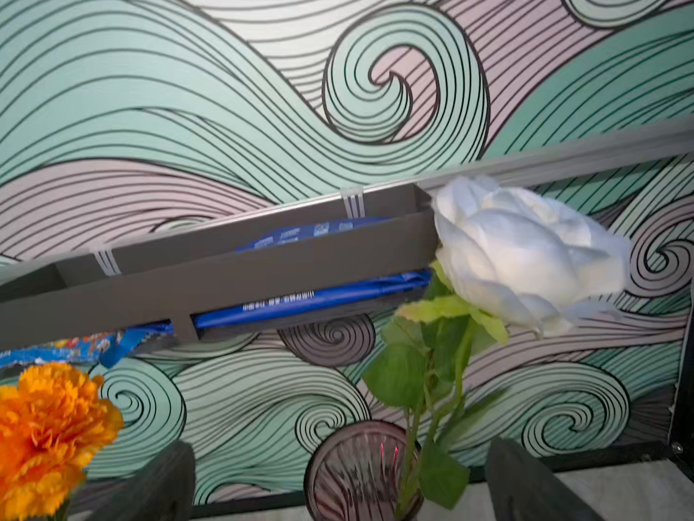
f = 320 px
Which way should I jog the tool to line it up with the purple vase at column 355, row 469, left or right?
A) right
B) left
A
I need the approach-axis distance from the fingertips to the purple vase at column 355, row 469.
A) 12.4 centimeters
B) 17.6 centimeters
A
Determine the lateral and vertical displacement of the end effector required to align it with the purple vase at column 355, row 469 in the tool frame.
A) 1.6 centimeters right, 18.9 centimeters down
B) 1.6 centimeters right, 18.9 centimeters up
A
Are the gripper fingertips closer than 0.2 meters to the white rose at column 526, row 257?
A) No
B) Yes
B
